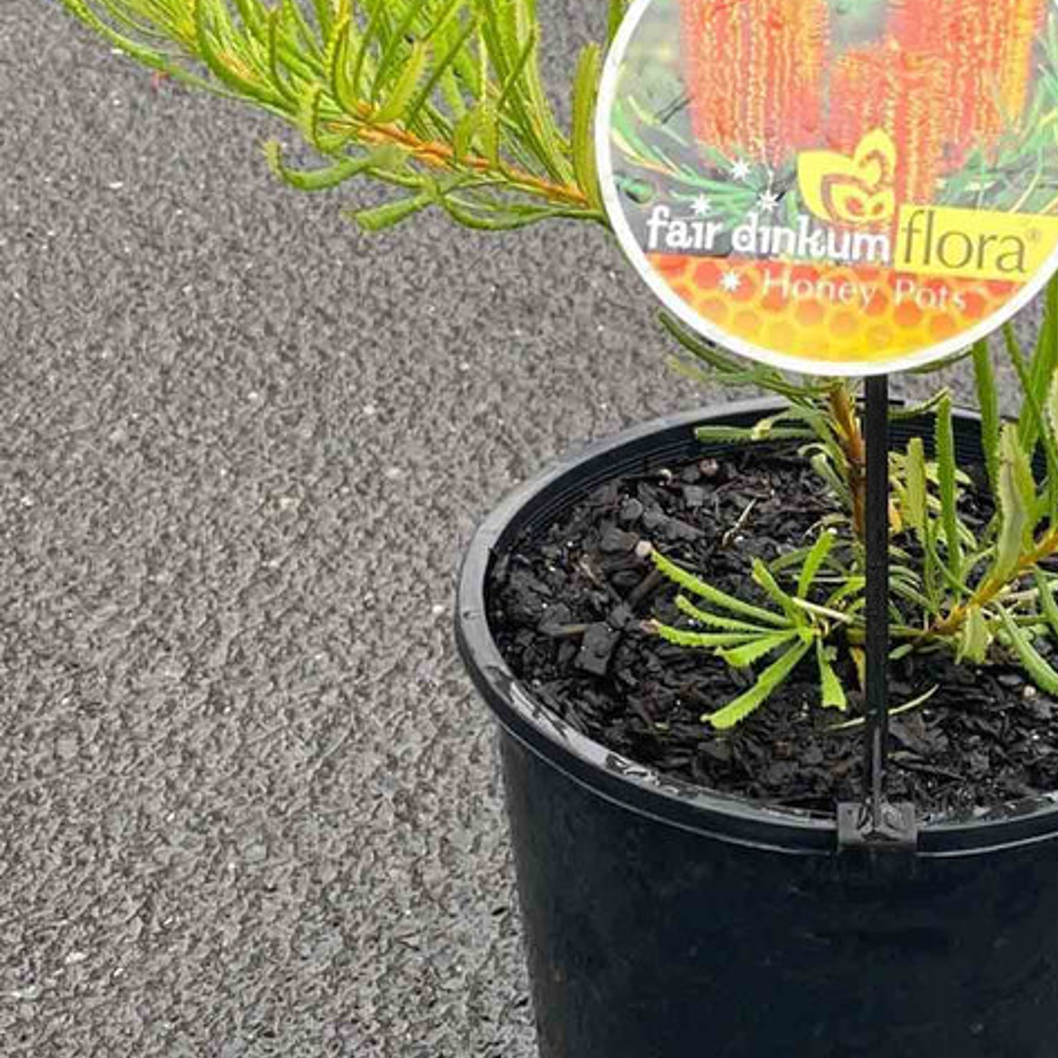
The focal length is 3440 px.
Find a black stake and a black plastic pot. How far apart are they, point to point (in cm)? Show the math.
Black stake: pixel (875, 640), depth: about 83.0 cm
Black plastic pot: pixel (835, 996), depth: about 86.6 cm
Difference across the image: about 9.2 cm
Depth difference = 86.6 - 83.0 = 3.6 cm
Distance = sqrt(difference across the image^2 + depth difference^2) = sqrt(9.2^2 + 3.6^2) = 9.9 cm
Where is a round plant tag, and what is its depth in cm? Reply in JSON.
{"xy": [848, 128], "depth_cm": 76.4}
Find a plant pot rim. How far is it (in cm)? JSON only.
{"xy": [792, 824], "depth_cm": 82.4}
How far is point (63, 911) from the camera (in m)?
1.082
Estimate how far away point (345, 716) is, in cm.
116.3
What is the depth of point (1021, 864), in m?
0.841
